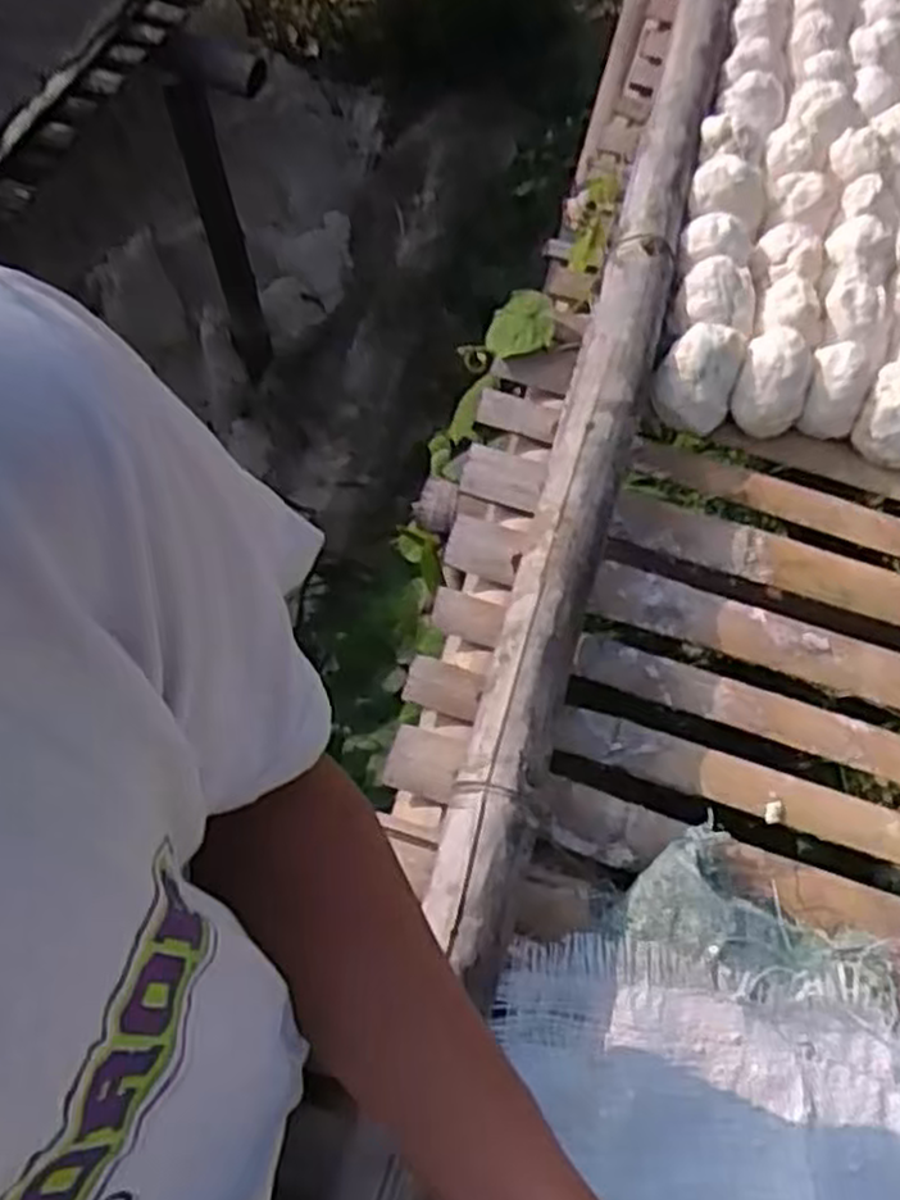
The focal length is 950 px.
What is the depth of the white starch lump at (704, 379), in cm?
85.3
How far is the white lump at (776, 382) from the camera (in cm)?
85.6
